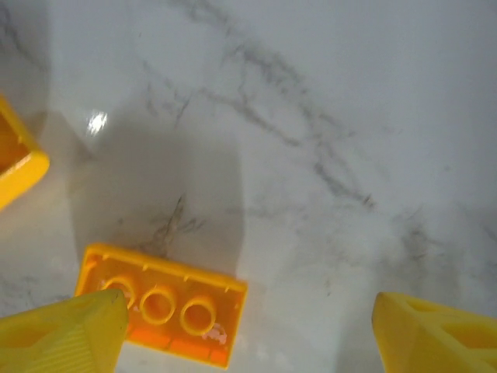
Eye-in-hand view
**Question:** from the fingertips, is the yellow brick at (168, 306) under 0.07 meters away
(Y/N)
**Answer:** Y

